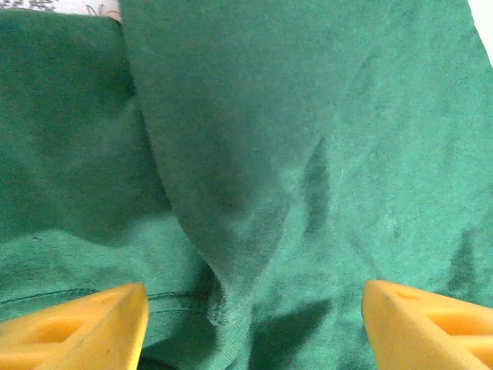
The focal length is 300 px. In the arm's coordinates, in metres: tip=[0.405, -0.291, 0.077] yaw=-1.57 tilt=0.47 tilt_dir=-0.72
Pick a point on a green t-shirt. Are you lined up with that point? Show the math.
Green t-shirt: pixel (159, 144)
Going straight down, the gripper lands at: (218, 247)
Gap right in the picture ≈ -0.025 m
Gap up in the picture ≈ 0.048 m
Picture right, in the arm's axes = (cos(yaw), sin(yaw)) = (cos(-1.57), sin(-1.57)) = (0.001, -1.000)
Picture up, in the arm's axes = (-sin(yaw), cos(yaw)) = (1.000, 0.001)
Move = gap right · picture right + gap up · picture up = -0.025 · (0.001, -1.000) + 0.048 · (1.000, 0.001) = (0.048, 0.025) m
New position = tip + move = (0.405, -0.291) + (0.048, 0.025) = (0.453, -0.266) m
Length of the move = √(0.048² + 0.025²) = 0.054 m
Lined up (within 0.02 m)? 0.054 ≥ 0.02, so no
